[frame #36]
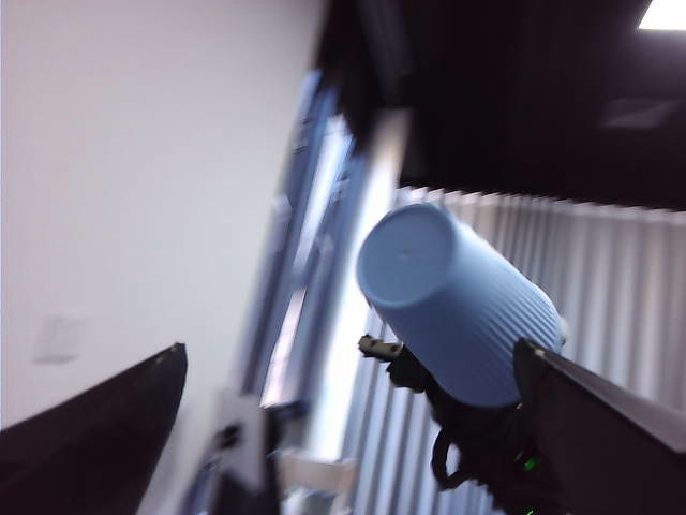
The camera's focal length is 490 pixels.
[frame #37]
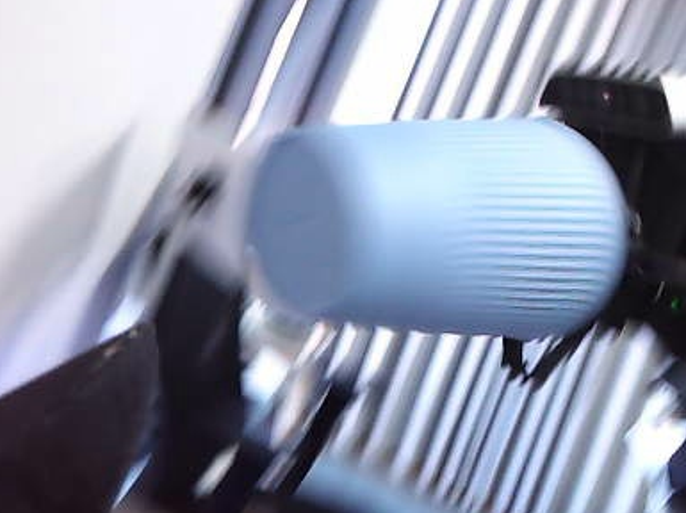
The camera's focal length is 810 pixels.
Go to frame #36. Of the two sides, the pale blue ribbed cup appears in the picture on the right.
